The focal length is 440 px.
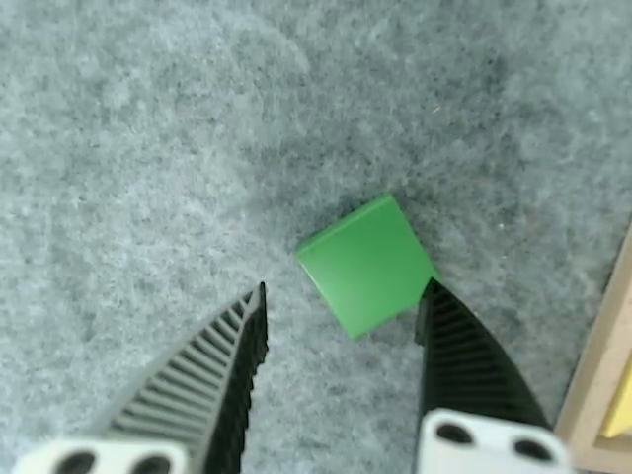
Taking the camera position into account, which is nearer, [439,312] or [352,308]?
[439,312]

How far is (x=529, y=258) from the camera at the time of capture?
15.2cm

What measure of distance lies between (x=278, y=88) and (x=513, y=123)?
0.074 meters

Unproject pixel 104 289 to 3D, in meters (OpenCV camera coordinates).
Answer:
(-0.070, 0.018, 0.149)

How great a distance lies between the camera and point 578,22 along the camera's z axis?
0.134m

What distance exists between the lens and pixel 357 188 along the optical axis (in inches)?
5.65

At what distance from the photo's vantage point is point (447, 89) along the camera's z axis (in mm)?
137

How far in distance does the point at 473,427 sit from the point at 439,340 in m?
0.028

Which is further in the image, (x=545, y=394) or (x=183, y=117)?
(x=545, y=394)

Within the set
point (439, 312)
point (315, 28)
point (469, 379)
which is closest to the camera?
point (469, 379)

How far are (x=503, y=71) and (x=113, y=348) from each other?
6.16 inches

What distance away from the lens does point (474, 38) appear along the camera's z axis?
134mm

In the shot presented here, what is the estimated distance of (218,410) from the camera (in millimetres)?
80

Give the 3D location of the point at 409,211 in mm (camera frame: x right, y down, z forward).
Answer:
(31, -8, 146)

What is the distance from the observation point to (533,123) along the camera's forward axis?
0.462 ft

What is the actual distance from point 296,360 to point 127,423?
86 millimetres

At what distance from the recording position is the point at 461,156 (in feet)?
0.467

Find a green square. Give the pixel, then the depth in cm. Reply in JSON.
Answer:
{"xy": [365, 262], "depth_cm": 14.0}
